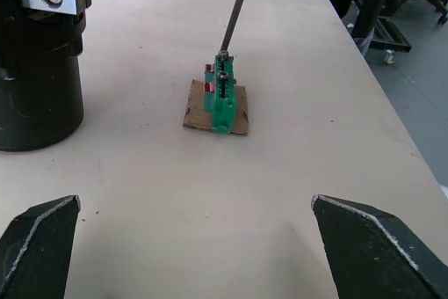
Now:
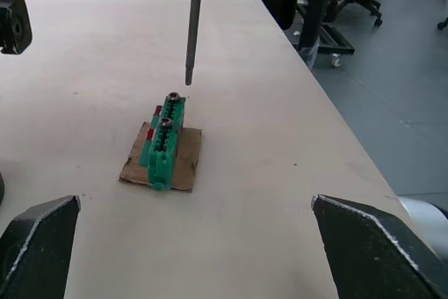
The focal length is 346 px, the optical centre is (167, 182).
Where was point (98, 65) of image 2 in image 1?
[161, 26]
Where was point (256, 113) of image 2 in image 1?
[301, 77]
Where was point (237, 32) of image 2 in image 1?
[291, 8]
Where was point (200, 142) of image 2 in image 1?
[246, 97]
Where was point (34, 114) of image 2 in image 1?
[106, 60]
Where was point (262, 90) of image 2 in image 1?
[309, 59]
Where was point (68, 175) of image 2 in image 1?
[135, 108]
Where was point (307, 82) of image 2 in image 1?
[352, 56]
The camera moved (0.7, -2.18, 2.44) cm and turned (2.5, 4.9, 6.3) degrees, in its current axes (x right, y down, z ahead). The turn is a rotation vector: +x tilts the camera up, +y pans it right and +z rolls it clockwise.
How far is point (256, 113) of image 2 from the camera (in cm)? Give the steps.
In image 1: (301, 77)
Lens distortion: small
With the camera's turn undone = (301, 77) rotated by (-2.5, -4.9, -6.3) degrees = (256, 84)
Disparity in y = 84 − 113 = -29 px
Pixels from centre = 84 − 182 = -98 px
Depth = (focal length × move down − pixels from centre × move ahead) ÷ disparity = (346 × (-2.18) − (-98) × 2.44) ÷ (-29) = (-754.28 − (-239.12)) ÷ (-29) = -515.16 ÷ (-29) = 17.8 cm
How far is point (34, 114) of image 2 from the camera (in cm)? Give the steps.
In image 1: (106, 60)
Lens distortion: small
With the camera's turn undone = (106, 60) rotated by (-2.5, -4.9, -6.3) degrees = (64, 83)
Disparity in y = 83 − 114 = -31 px
Pixels from centre = 83 − 182 = -99 px
Depth = (focal length × move down − pixels from centre × move ahead) ÷ disparity = (346 × (-2.18) − (-99) × 2.44) ÷ (-31) = (-754.28 − (-241.56)) ÷ (-31) = -512.72 ÷ (-31) = 16.5 cm
